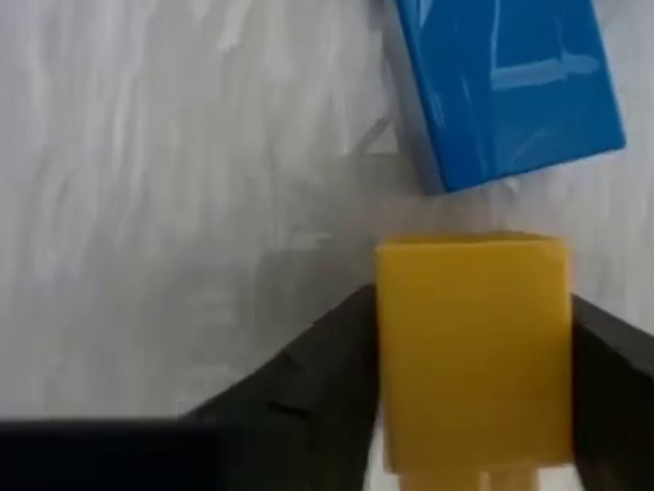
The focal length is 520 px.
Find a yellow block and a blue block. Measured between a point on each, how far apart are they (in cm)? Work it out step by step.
Yellow block: at (475, 347), depth ≈ 8.2 cm
Blue block: at (502, 58), depth ≈ 8.4 cm
Difference across the image ≈ 4.6 cm
Depth difference = 8.4 - 8.2 = 0.2 cm
Straight-line distance = √(difference across the image² + depth difference²) = √(4.6² + 0.2²) = 4.6 cm
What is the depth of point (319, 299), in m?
0.115
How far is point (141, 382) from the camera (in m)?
0.113
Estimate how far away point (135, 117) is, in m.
0.112
